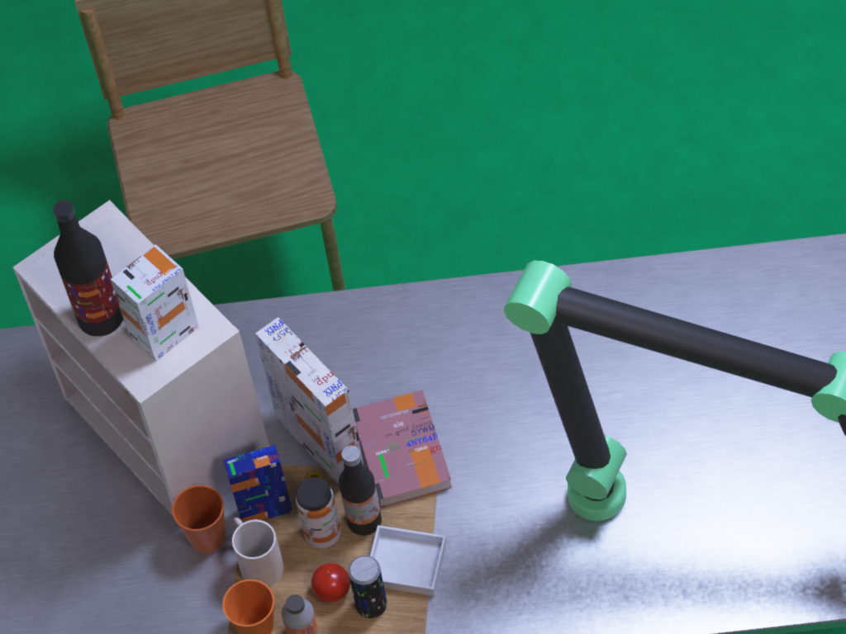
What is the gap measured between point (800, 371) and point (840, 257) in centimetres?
69.9

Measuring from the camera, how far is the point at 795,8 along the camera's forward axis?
5745mm

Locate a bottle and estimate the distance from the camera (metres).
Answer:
[299,616], 3.798 metres

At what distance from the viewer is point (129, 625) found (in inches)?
154.29

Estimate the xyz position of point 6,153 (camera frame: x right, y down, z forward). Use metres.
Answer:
(-1.016, -0.398, 5.681)

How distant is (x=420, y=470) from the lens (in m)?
4.006

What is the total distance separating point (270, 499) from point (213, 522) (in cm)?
12.1

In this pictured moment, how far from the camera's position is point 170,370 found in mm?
3696

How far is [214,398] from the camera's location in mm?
3807

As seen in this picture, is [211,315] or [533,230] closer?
[211,315]

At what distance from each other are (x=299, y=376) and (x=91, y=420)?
1.619ft

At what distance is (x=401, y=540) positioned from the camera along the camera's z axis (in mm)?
3964

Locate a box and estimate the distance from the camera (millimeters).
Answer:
(307, 397), 3852 millimeters

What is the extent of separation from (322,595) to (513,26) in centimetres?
228.0

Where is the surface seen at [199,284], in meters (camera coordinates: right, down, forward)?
(-0.521, -0.076, 5.427)

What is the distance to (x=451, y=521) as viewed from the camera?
398.1 cm

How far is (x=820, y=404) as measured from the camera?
11.789 feet

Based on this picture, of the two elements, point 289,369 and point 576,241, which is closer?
point 289,369
